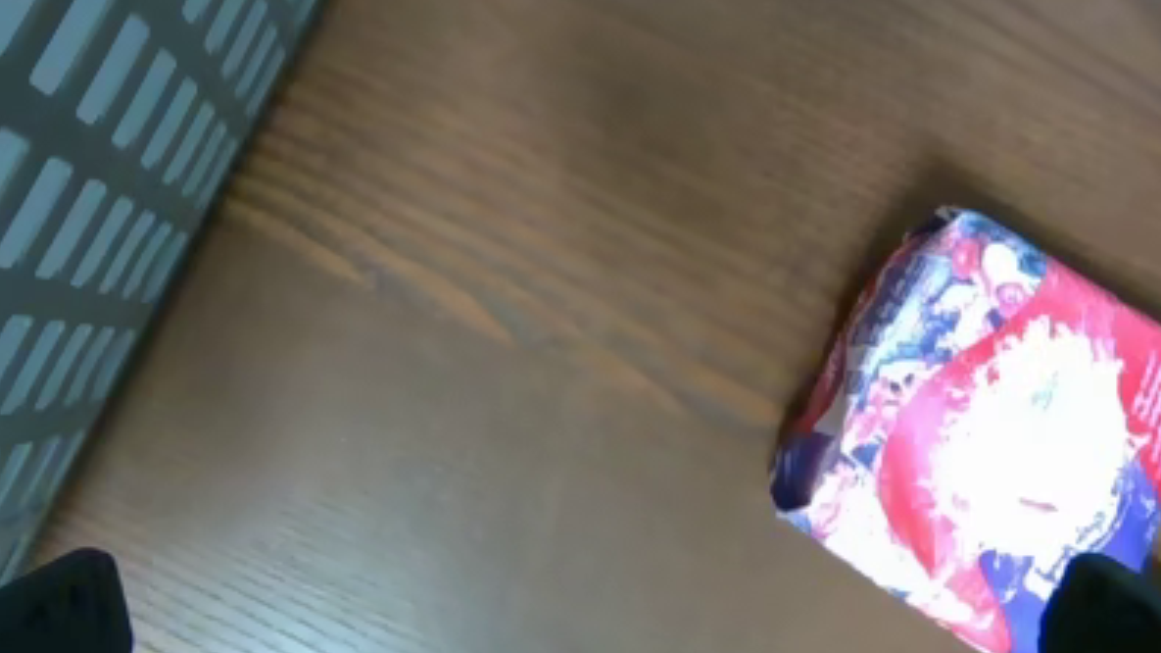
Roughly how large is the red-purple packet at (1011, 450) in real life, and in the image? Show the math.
Physical span ≈ 12.3 cm
Edge pixels: (835, 344), (1152, 535)
Span in pixels = √((1152 − 835)² + (535 − 344)²) = 370 px
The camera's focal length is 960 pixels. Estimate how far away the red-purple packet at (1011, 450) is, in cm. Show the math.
Depth = focal length × physical span ÷ span in pixels = 960 × 12.3 ÷ 370 = 31.9 cm
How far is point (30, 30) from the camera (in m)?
0.179
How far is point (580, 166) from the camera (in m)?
0.393
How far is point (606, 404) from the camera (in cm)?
37.8
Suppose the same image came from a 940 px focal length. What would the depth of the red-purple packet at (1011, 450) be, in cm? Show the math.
Depth = focal length × physical span ÷ span in pixels = 940 × 12.3 ÷ 370 = 31.2 cm
